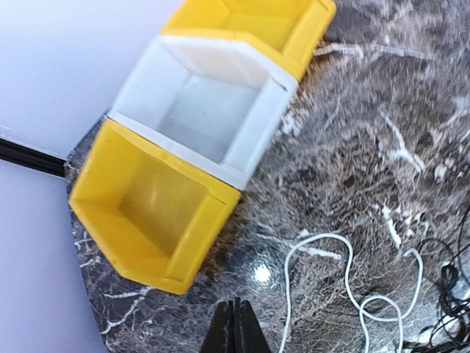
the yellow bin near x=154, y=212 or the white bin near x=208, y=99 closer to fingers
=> Checking the yellow bin near x=154, y=212 against the white bin near x=208, y=99, the one nearer my gripper is the yellow bin.
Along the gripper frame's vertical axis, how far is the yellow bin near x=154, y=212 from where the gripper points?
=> The TCP, moving up or down in the end effector's frame to center on the yellow bin near x=154, y=212, needs to go 7.6 cm down.
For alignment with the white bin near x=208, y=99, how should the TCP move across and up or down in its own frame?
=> To line the gripper up with the white bin near x=208, y=99 in its own frame, it should move 3.0 cm left and 5.2 cm up.
